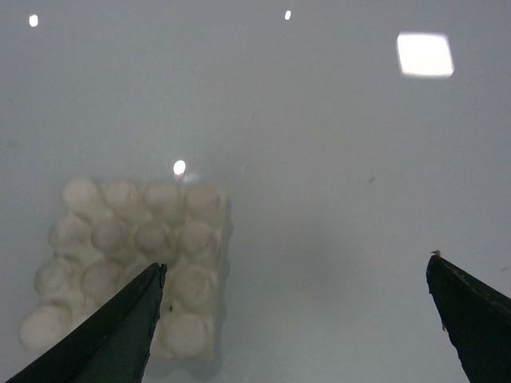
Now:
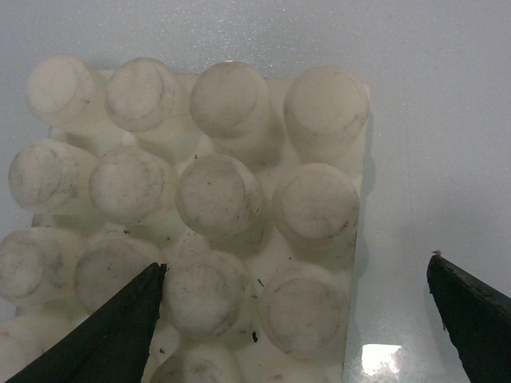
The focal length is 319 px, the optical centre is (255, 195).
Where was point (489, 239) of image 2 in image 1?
[285, 256]
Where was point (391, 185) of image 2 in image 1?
[241, 234]
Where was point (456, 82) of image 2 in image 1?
[269, 186]
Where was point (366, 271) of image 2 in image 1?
[229, 277]
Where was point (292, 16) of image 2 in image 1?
[194, 156]
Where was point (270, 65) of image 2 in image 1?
[182, 179]
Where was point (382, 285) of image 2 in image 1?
[237, 283]
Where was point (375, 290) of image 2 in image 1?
[234, 286]
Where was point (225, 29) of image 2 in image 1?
[160, 162]
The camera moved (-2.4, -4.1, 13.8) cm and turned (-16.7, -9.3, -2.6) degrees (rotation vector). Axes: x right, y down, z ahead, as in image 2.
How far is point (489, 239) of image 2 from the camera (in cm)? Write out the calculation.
Match in image 1: (285, 256)
Lens distortion: small
With the camera's turn undone = (285, 256) rotated by (16.7, 9.3, 2.6) degrees = (337, 165)
Disparity in x = 337 - 489 = -152 px
Pixels from centre = 337 - 255 = 82 px
Depth = (focal length * move right - pixels from centre * move ahead) / disparity = (319 * (-2.4) - 82 * 13.8) / (-152) = (-765.6 - 1131.6) / (-152) = -1897.2 / (-152) = 12.5 cm
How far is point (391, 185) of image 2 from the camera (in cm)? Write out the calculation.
Match in image 1: (241, 234)
Lens distortion: small
With the camera's turn undone = (241, 234) rotated by (16.7, 9.3, 2.6) degrees = (294, 141)
Disparity in x = 294 - 391 = -97 px
Pixels from centre = 294 - 255 = 39 px
Depth = (focal length * move right - pixels from centre * move ahead) / disparity = (319 * (-2.4) - 39 * 13.8) / (-97) = (-765.6 - 538.2) / (-97) = -1303.8 / (-97) = 13.4 cm
